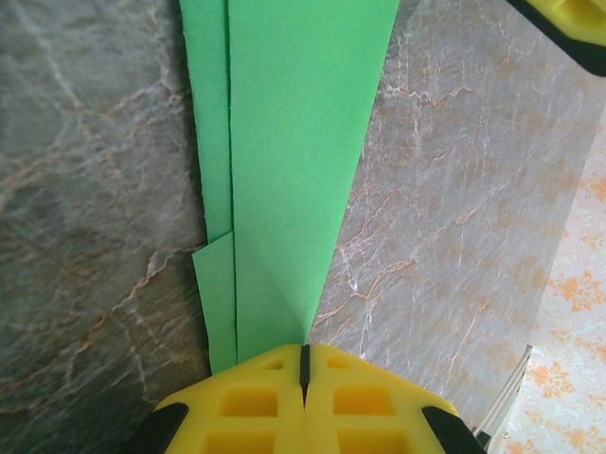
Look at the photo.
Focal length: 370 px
**Question:** What depth would a depth sensor at the camera report for the spot at pixel x=454, y=350? No need to be exact.
**Answer:** Around 22 centimeters

**Question:** Tell me how far into the scene the spot at pixel x=517, y=118 sits, measured from the camera. No need to be exact.
**Answer:** Around 18 centimeters

**Question:** What's the camera depth reading for the spot at pixel x=179, y=412? No need to be exact.
**Answer:** Around 6 centimeters

